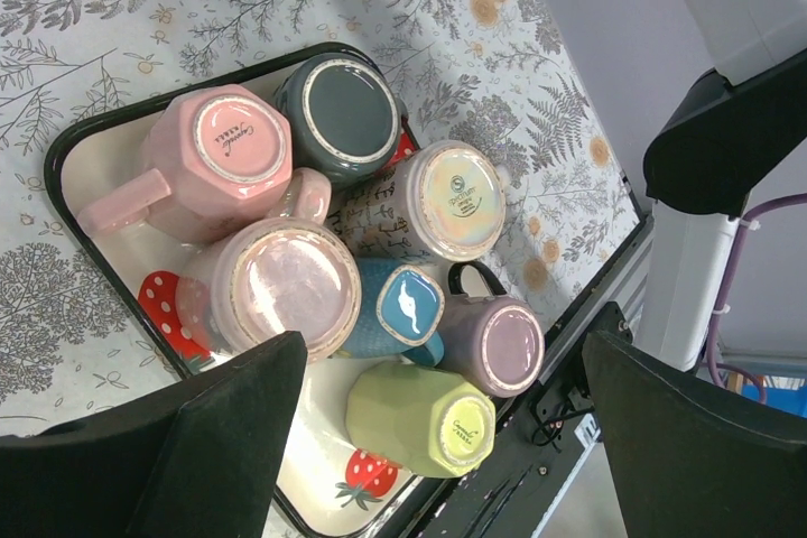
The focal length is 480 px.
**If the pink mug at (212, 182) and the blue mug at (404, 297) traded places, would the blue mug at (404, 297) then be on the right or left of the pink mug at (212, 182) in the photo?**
Left

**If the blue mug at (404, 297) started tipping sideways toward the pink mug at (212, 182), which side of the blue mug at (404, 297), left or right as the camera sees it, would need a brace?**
Left

